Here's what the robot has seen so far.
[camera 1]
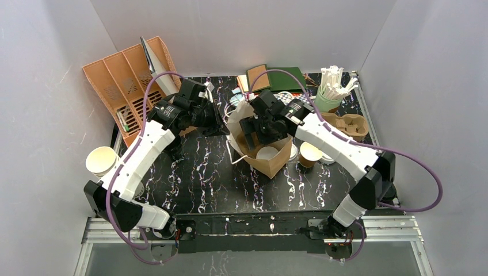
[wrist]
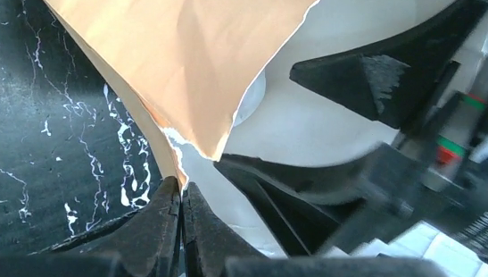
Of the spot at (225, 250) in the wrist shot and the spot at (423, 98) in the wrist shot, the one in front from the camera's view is the spot at (225, 250) in the wrist shot.
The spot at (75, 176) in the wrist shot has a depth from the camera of 38 cm.
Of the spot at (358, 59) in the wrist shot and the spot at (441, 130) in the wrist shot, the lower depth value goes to the spot at (441, 130) in the wrist shot.
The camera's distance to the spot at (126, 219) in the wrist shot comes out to 45 cm.
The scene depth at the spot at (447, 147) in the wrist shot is 16 cm.
